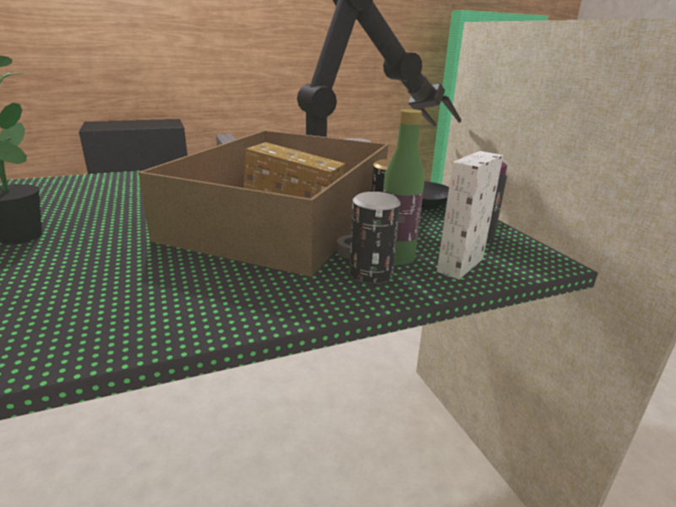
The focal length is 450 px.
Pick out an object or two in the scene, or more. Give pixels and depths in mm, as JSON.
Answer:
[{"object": "box", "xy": [468, 212], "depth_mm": 626}, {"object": "bottle", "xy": [407, 184], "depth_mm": 652}, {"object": "can", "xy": [374, 237], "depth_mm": 612}]

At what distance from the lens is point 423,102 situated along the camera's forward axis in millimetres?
1277

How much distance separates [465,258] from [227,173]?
1.721 feet

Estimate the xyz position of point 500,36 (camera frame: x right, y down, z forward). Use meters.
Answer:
(0.430, -0.575, 1.181)

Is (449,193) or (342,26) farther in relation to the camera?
(342,26)

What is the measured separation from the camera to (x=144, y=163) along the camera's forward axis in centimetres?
240.5

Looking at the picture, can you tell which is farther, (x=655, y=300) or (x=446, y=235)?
(x=655, y=300)

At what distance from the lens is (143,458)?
4.775 ft

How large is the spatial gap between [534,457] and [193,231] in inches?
45.53

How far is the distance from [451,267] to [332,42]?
0.684 meters

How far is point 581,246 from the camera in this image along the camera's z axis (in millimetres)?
1038

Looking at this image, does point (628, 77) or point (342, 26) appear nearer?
point (628, 77)

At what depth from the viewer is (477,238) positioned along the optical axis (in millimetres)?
682

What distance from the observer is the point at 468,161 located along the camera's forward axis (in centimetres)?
61.7

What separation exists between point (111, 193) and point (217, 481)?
37.20 inches

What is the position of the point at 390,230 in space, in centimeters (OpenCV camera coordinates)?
(7.2, -3.2, 61.4)

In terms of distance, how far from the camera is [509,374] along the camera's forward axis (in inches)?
52.35

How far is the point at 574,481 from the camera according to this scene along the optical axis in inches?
45.46
